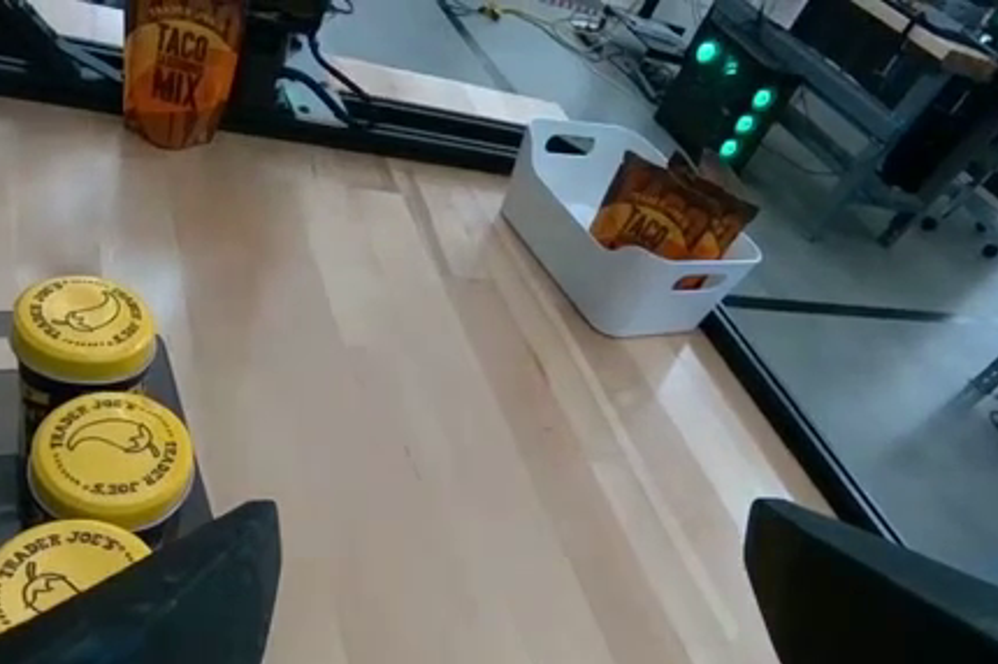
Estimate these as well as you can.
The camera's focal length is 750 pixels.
[request] Would getting the orange packet near (175, 59) to the yellow-lidded spice jar near (112, 463) involve moving it closer to the camera or farther from the camera?
[reply] closer
[request] Is the yellow-lidded spice jar near (112, 463) too big across to fit between gripper fingers set to 1.1 inches? Return a boolean.
[reply] True
[request] If the yellow-lidded spice jar near (112, 463) were slid to the orange packet near (175, 59), which way would it move in the image, down or up?
[reply] up
